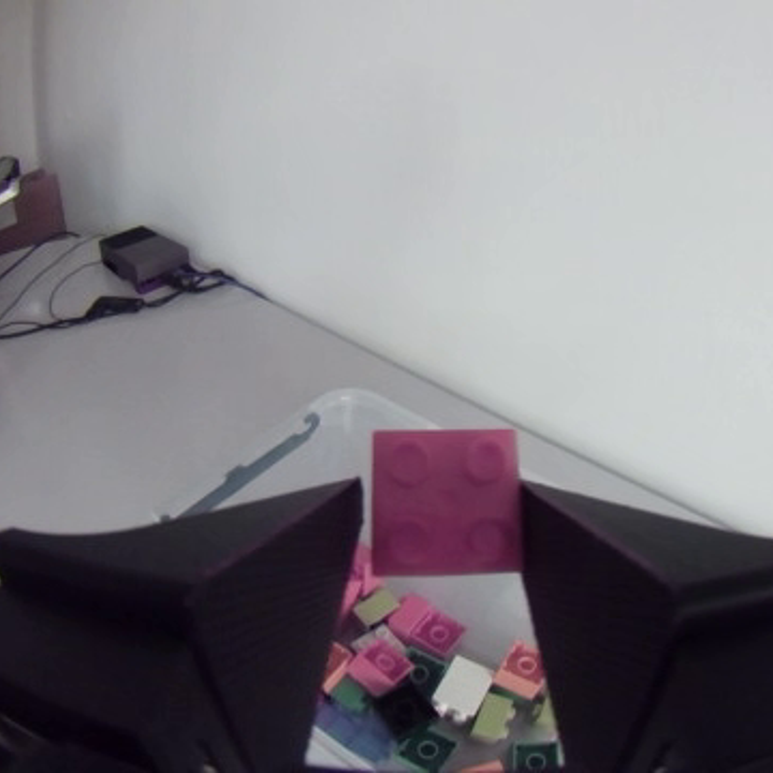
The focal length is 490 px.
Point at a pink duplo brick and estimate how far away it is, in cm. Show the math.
Location: (445, 471)
Edge pixels: (446, 432), (446, 574)
Size in the image = 574 - 432 = 142 px
True size ~ 3.7 cm
Depth = focal length * true size / size in the image = 490 * 3.7 / 142 = 12.8 cm
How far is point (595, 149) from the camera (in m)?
0.398
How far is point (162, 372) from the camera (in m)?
0.587
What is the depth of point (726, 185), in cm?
34.3
